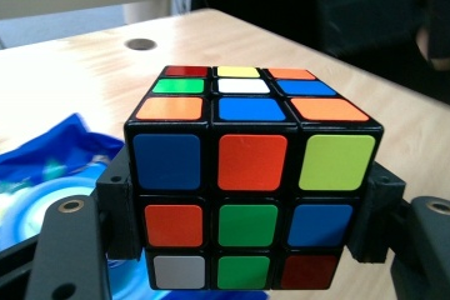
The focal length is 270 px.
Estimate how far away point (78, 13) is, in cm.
159.4
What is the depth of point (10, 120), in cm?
27.9
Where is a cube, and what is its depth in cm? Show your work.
Position in the image: (251, 174)
Endpoints: (131, 177), (366, 177)
Span in pixels = 366 − 131 = 235 px
Physical span ≈ 5.7 cm
Depth = focal length × physical span ÷ span in pixels = 270 × 5.7 ÷ 235 = 6.5 cm
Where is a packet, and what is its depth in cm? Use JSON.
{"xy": [24, 181], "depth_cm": 20.0}
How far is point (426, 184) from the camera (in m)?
0.271
